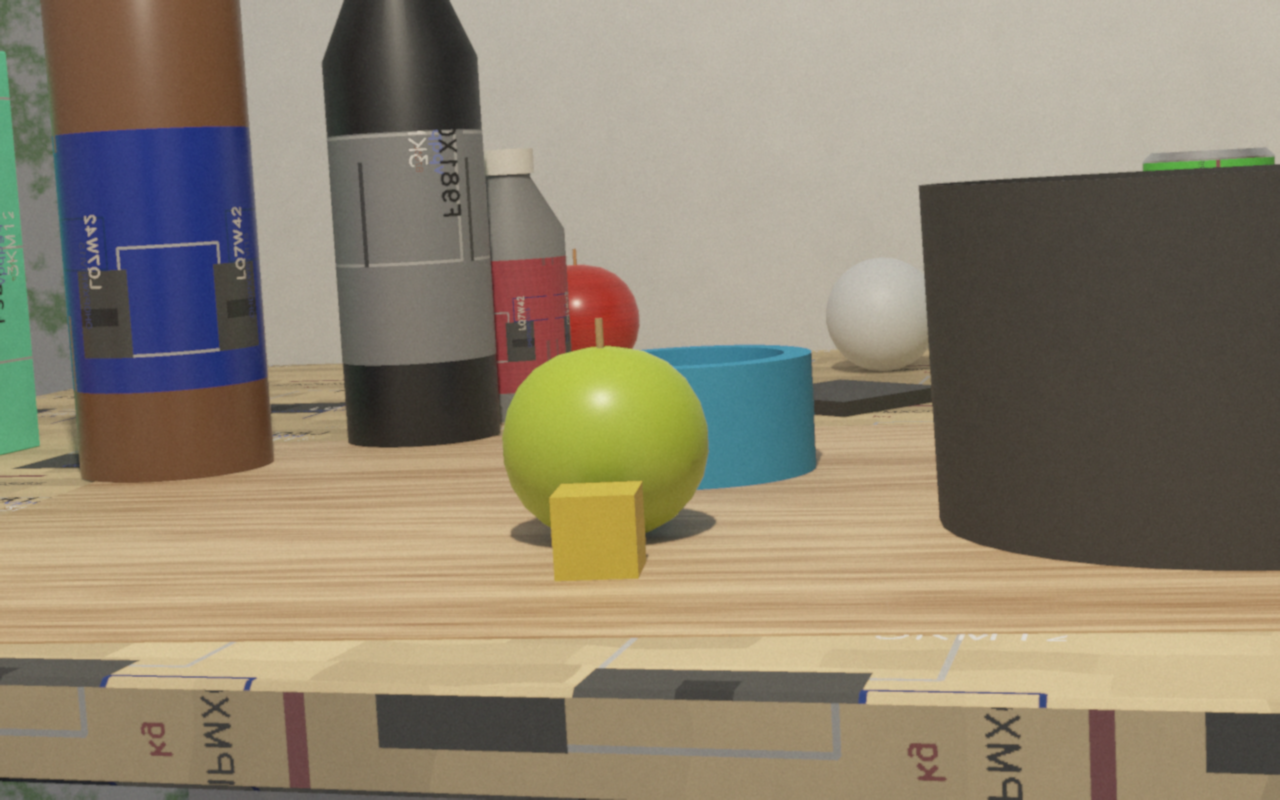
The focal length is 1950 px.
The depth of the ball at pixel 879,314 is one thousand one hundred forty-one millimetres.
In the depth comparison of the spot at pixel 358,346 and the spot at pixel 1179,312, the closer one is the spot at pixel 1179,312.
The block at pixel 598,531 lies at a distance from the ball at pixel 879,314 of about five hundred sixty-nine millimetres.
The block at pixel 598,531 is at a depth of six hundred millimetres.
